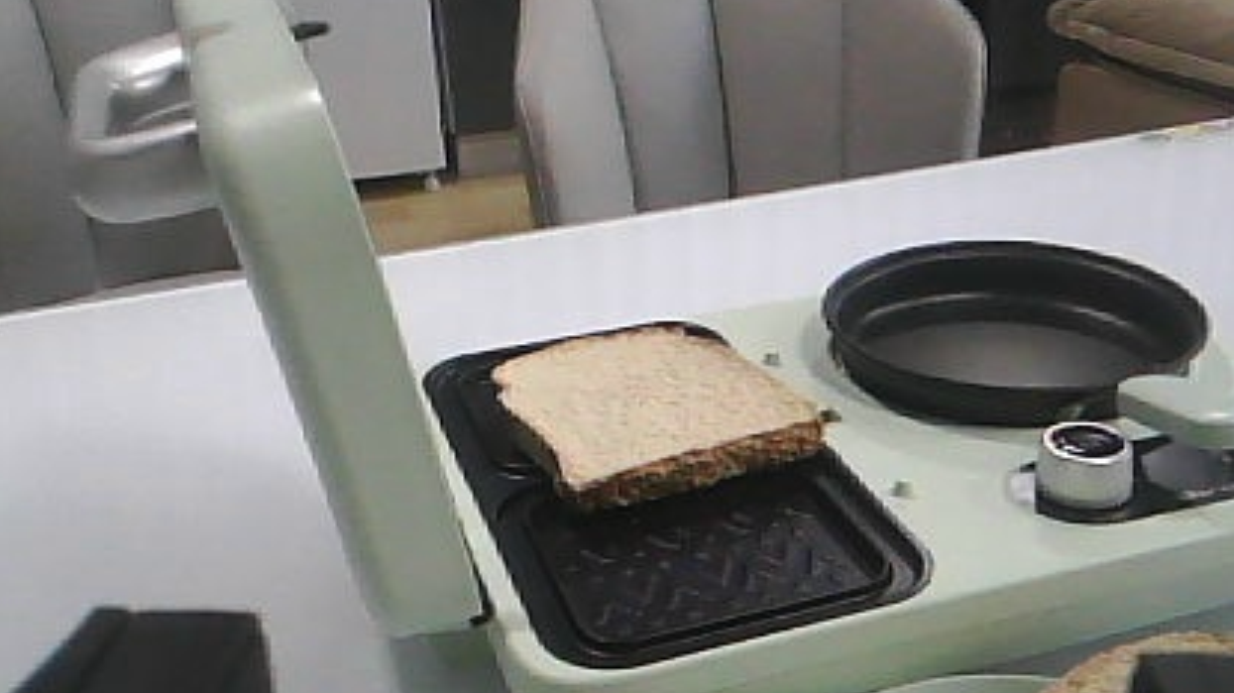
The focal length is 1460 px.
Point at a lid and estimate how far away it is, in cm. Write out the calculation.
Position in the image: (272, 156)
Endpoints: (264, 323), (382, 281)
Size in pixels = sqrt((382 - 264)^2 + (323 - 281)^2) = 125 px
Physical size ≈ 3.1 cm
Distance = focal length * physical size / size in pixels = 1460 * 3.1 / 125 = 36.2 cm
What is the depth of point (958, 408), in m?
0.58
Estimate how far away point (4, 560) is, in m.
0.63
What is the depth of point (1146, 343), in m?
0.65
